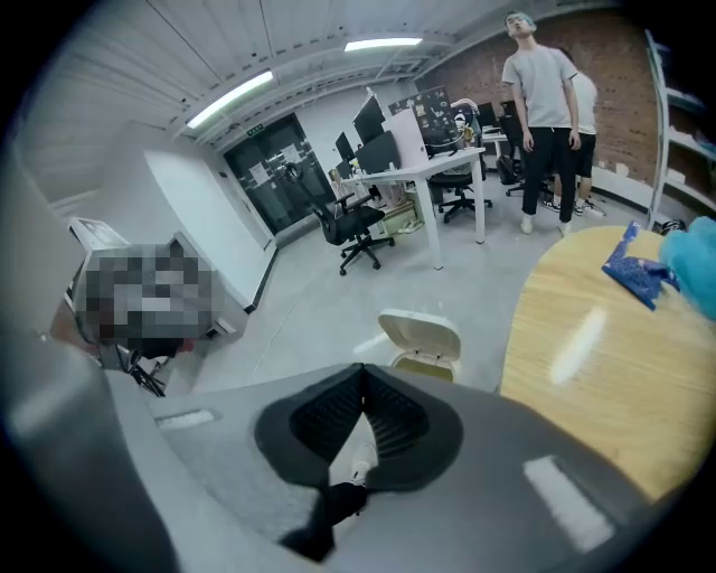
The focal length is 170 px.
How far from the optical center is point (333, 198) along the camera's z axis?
13.041 ft

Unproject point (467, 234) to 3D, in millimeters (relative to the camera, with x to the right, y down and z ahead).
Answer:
(1018, -454, 1459)

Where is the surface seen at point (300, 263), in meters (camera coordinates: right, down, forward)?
(-0.961, -0.275, 2.531)

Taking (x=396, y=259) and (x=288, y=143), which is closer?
(x=396, y=259)

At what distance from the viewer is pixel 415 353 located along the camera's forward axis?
0.47 meters

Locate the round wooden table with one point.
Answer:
(593, 358)

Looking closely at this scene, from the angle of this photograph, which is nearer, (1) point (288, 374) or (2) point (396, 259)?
(1) point (288, 374)

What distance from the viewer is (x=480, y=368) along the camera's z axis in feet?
2.15

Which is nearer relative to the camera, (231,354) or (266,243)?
(231,354)

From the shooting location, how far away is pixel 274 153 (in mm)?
3074

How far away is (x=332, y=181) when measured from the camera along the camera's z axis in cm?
340.0

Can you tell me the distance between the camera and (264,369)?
1169mm

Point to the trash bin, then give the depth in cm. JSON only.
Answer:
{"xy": [420, 341], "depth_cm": 40.4}

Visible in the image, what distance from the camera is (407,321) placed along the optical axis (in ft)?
1.06

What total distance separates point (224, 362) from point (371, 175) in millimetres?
2412

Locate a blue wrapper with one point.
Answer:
(634, 272)

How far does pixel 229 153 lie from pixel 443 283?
4890mm

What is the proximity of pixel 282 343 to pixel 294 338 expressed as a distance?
0.14 metres

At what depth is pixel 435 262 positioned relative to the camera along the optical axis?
1.24 metres

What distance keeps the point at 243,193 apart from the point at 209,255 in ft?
8.19
